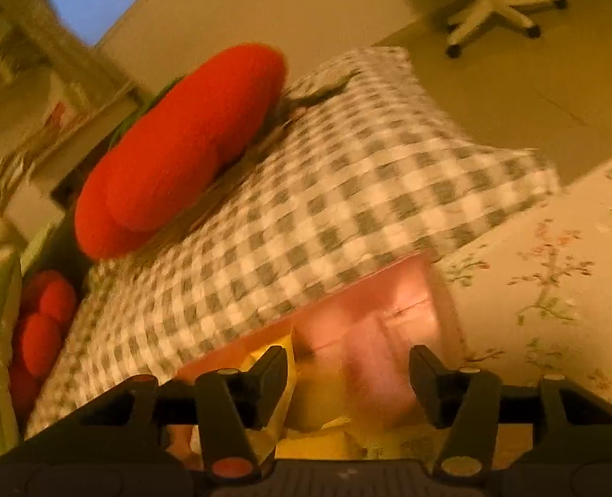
Depth reading at the spot at pixel (272, 293)? In centimetres, please. A rough figure will do. Answer: around 32 centimetres
the depth at the spot at pixel (488, 157)? In centimetres, please. A rough figure will do. Answer: around 28 centimetres
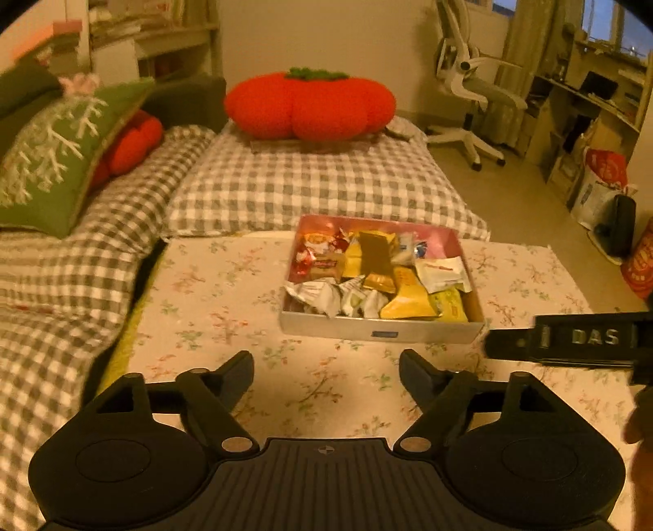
Depth reading at the spot at pixel (446, 419)? In centimetres, please. A rough figure will do. Answer: around 7 centimetres
the depth at the spot at pixel (503, 143)? In centimetres, please. A rough figure will do. Answer: around 193 centimetres
